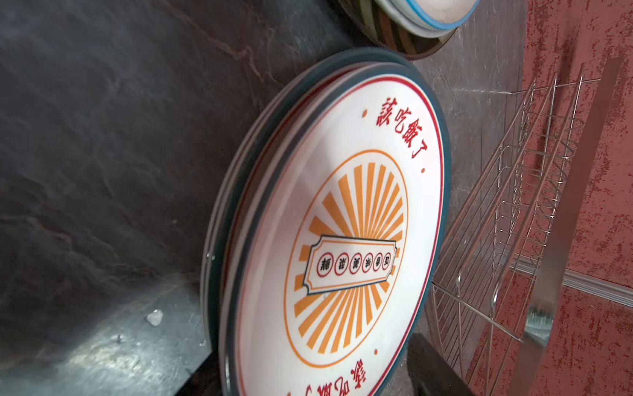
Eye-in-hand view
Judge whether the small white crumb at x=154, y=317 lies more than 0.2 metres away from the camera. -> nope
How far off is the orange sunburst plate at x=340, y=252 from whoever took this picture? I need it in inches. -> 5.2 inches
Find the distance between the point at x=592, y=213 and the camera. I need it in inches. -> 22.1 inches
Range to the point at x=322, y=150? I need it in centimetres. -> 10.4 centimetres
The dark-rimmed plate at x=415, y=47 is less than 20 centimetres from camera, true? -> yep
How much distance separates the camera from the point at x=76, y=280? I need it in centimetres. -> 8.7 centimetres
